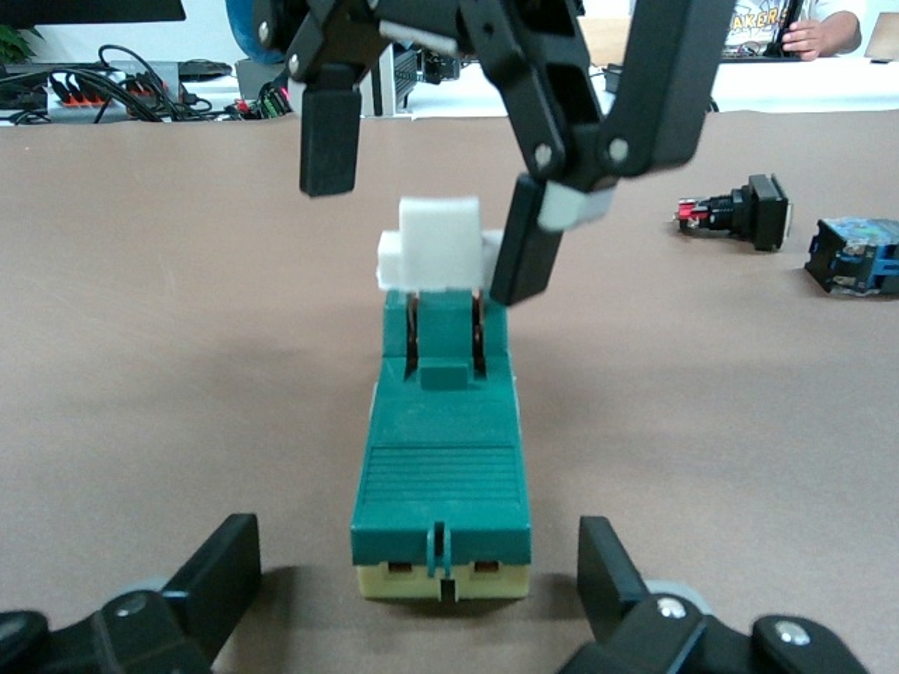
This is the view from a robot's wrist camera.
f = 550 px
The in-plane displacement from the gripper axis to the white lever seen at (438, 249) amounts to 0.005 m right and 0.091 m up.
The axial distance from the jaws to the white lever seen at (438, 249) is 0.020 m.
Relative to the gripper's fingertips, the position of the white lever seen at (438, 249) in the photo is higher.
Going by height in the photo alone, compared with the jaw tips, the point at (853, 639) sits lower.
